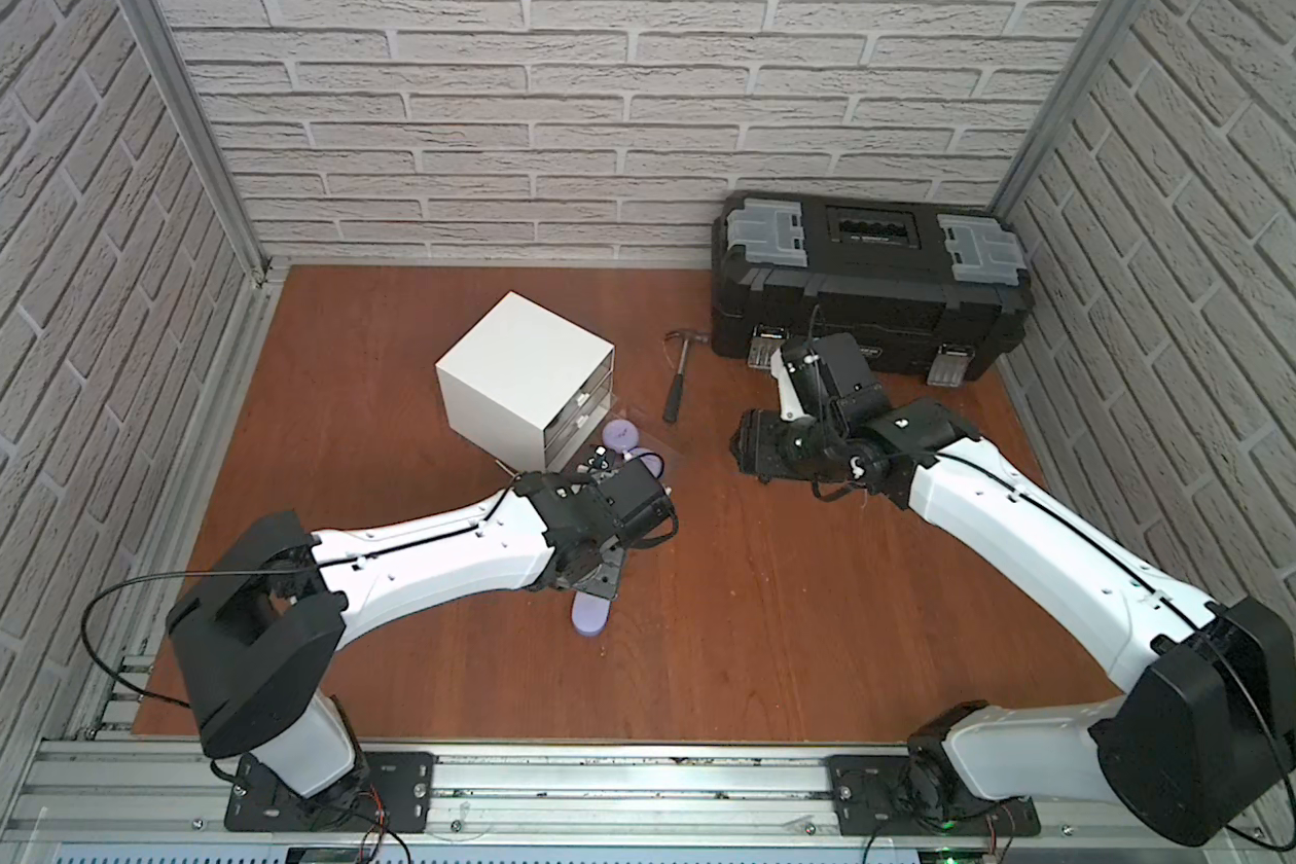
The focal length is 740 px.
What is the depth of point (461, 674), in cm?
83.1
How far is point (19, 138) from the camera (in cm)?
72.4
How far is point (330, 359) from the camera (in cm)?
110.5
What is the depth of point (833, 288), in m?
0.977
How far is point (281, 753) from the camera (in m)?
0.549
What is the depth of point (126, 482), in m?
0.914
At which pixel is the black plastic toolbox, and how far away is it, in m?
(803, 278), 0.980 m
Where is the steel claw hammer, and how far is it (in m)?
(686, 337), 1.120 m
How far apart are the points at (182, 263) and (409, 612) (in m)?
0.752
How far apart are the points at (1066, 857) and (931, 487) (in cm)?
48.5
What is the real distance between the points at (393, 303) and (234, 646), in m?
0.771
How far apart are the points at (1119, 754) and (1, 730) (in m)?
0.937
